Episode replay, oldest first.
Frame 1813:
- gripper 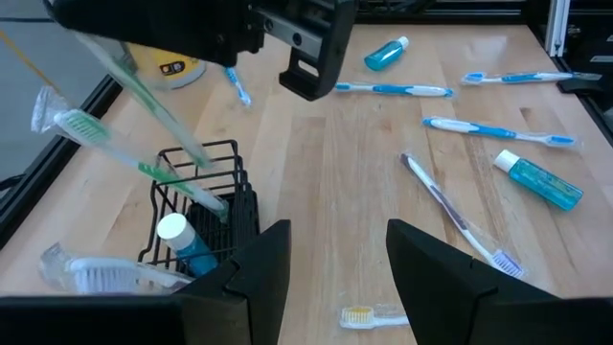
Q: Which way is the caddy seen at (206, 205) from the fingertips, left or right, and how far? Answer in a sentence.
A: The arm's lateral step to align the jaws with the caddy seen at (206, 205) is 11.6 centimetres to the left.
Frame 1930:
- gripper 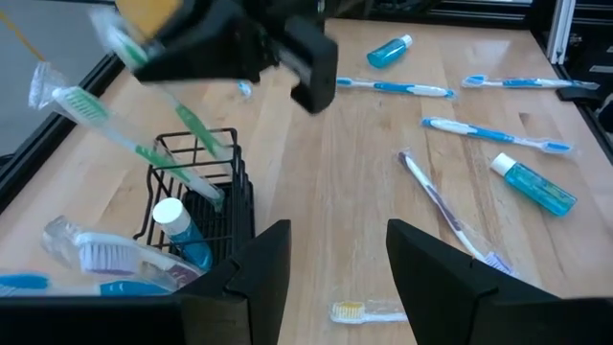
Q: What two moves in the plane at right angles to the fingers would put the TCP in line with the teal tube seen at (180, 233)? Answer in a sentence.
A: The sideways and vertical offset from the gripper's axis to the teal tube seen at (180, 233) is 11.0 centimetres to the left and 6.9 centimetres down.
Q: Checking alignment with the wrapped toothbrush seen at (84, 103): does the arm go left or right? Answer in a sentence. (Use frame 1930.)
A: To grasp the wrapped toothbrush seen at (84, 103), the jaws have to slide left.
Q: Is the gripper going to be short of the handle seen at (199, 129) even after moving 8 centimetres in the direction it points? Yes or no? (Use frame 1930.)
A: yes
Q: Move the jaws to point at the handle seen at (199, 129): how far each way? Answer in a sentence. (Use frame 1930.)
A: To point right at the handle seen at (199, 129), I need to shift 10.6 centimetres to the left and 0.1 centimetres up.
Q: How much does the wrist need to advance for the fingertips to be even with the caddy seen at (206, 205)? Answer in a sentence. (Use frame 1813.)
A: The approach depth from the fingertips to the caddy seen at (206, 205) is about 19.2 centimetres.
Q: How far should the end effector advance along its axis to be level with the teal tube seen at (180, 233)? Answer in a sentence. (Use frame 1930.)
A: Looking down the gripper's axis, the fingertips are behind the teal tube seen at (180, 233) by 11.4 centimetres.
